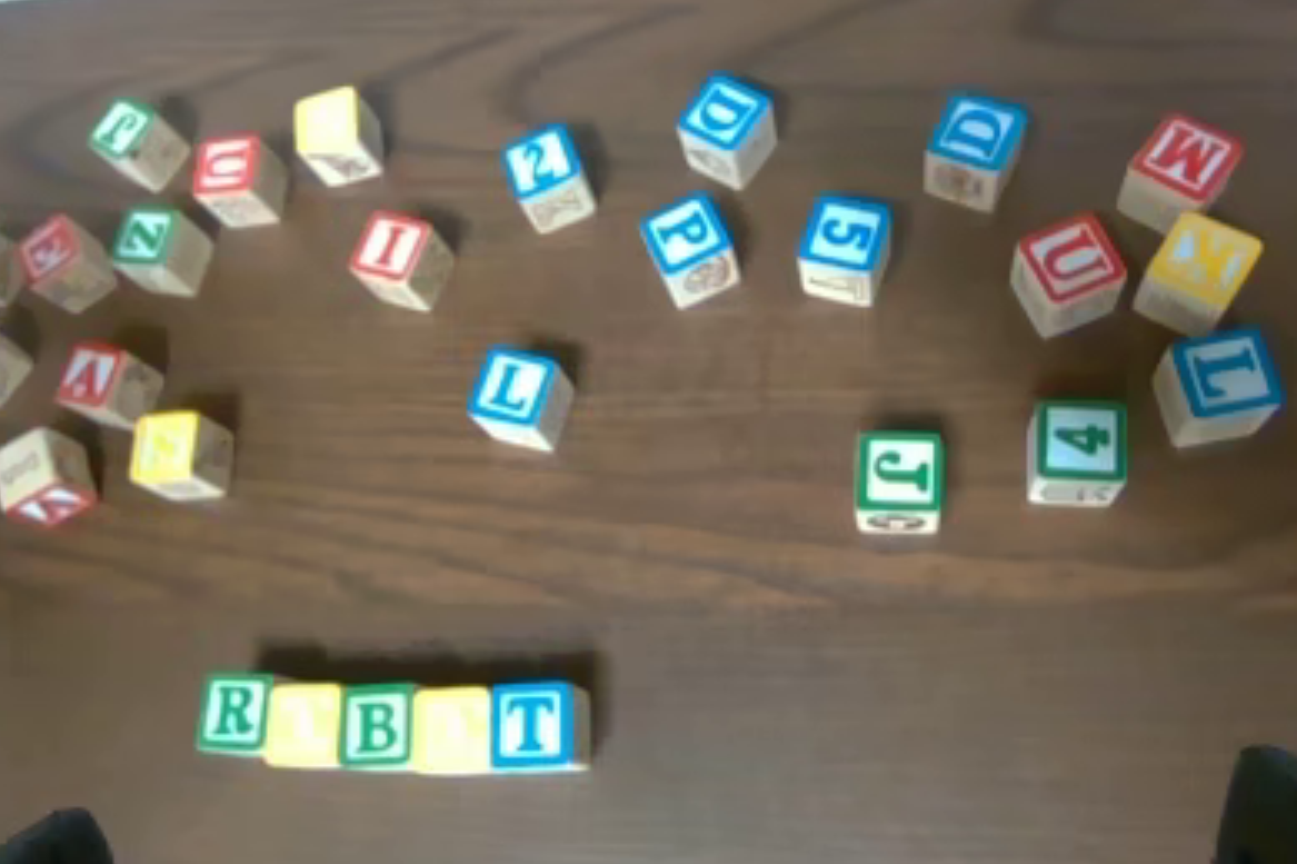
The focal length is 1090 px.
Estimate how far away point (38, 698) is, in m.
0.476
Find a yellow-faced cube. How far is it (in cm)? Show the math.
Position in the image: (1198, 268)
Endpoints: (1166, 324), (1226, 224)
Apparent size = sqrt((1226 - 1166)^2 + (324 - 224)^2) = 117 px
Physical size ≈ 4.0 cm
Depth = focal length * physical size / apparent size = 1090 * 4.0 / 117 = 37.3 cm
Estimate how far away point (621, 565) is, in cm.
43.5
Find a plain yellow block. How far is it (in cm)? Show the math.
Position in the image: (451, 712)
Endpoints: (451, 688), (451, 772)
Apparent size = 772 - 688 = 84 px
Physical size ≈ 3.0 cm
Depth = focal length * physical size / apparent size = 1090 * 3.0 / 84 = 38.9 cm
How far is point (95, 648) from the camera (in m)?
0.477
